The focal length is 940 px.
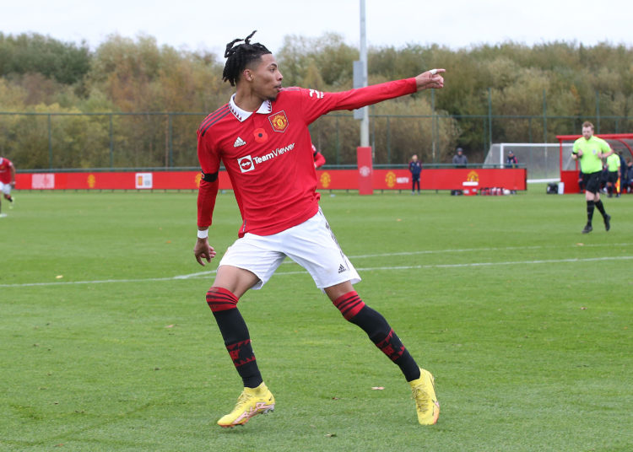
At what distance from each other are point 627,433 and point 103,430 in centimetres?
272

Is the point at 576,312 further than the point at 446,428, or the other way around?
the point at 576,312

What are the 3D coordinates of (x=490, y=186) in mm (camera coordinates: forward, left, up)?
(40094, -7419, 1671)

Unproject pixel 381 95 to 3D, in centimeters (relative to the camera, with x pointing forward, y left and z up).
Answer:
(526, -36, 73)

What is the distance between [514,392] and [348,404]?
3.37 feet

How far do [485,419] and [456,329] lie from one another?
2861 millimetres

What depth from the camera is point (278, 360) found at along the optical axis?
6797mm

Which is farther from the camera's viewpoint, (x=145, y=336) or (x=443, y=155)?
(x=443, y=155)

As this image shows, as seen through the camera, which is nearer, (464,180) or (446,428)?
(446,428)

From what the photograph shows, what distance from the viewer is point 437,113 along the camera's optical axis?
72562mm

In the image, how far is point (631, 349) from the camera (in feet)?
22.8

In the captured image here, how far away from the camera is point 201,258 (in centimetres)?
597

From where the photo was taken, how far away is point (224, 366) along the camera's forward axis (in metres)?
6.62

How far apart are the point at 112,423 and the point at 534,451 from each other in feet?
7.39

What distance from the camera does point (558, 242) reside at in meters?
16.1

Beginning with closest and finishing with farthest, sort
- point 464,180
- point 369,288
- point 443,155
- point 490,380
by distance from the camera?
point 490,380 < point 369,288 < point 464,180 < point 443,155

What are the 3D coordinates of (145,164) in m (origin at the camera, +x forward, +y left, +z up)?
(58.88, 10.68, 3.82)

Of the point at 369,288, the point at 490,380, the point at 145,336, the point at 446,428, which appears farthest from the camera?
the point at 369,288

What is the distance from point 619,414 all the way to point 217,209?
24304mm

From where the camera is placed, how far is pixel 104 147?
59906 mm

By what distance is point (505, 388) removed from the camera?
5805 mm

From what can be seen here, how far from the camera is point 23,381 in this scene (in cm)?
614

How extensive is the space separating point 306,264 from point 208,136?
92cm
